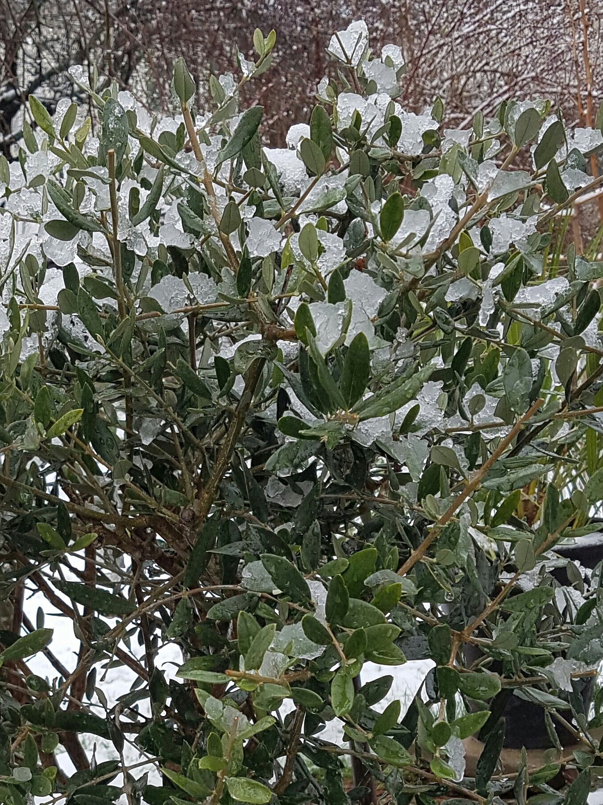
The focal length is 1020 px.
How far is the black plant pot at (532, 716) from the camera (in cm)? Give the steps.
Endpoints: (504, 706), (588, 706)
Physical size ≈ 20.6 cm
Apparent size = 588 - 504 = 84 px
Distance from the camera = focal length * physical size / apparent size = 1020 * 20.6 / 84 = 250.1 cm
